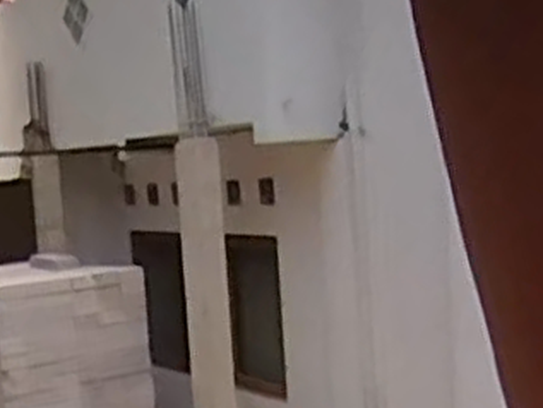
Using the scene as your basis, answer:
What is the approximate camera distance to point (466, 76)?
0.922 ft

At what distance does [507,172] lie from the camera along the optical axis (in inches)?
11.28

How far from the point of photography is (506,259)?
29.4 cm

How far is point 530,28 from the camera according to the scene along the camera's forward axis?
0.874 feet

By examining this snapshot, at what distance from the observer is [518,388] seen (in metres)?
0.300

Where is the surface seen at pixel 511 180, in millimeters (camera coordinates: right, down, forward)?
(68, -6, 286)

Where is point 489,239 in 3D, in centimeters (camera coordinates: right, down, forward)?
(6.4, 1.1, 29.7)

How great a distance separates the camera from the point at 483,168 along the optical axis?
291mm

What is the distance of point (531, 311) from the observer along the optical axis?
0.293 metres

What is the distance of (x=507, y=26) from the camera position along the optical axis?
269mm

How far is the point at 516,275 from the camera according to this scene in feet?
0.961
